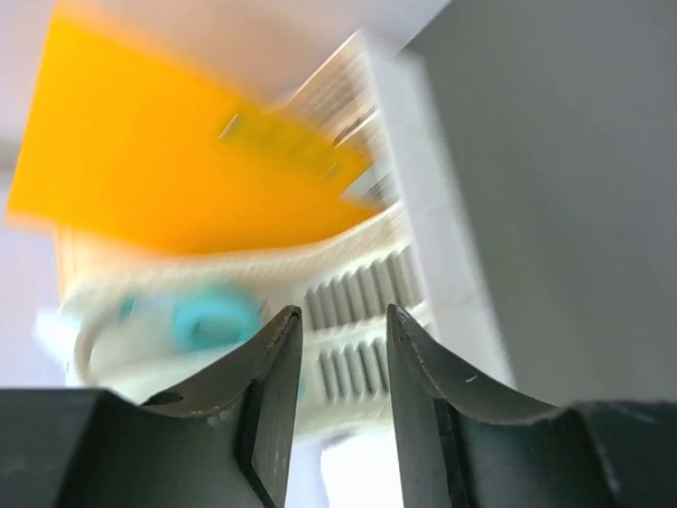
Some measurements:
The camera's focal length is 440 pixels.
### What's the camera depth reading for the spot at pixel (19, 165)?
about 33.7 centimetres

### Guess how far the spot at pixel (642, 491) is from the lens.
about 2.9 centimetres

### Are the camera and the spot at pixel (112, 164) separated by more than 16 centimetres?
yes

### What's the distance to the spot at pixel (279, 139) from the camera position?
about 32.1 centimetres

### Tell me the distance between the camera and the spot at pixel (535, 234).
about 35.1 centimetres

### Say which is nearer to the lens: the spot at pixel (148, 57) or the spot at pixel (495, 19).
the spot at pixel (148, 57)

